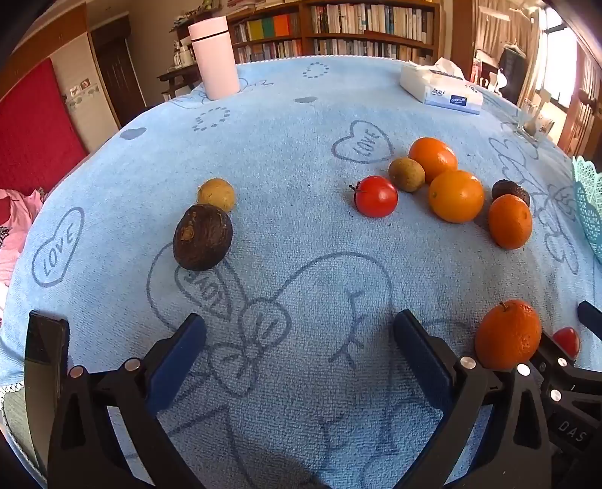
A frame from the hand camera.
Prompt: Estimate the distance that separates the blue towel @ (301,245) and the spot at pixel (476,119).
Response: 35.5 cm

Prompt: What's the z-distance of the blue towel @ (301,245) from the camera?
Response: 13.6 cm

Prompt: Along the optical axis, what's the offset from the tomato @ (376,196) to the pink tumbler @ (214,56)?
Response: 13.3 cm

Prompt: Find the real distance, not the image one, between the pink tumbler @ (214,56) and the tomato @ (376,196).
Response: 35.8 cm

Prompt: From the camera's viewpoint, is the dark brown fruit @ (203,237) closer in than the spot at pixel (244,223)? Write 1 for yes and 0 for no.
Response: 1

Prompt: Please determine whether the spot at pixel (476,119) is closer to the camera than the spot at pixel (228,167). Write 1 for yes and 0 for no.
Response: 0

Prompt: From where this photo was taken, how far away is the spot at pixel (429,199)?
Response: 14.1 cm

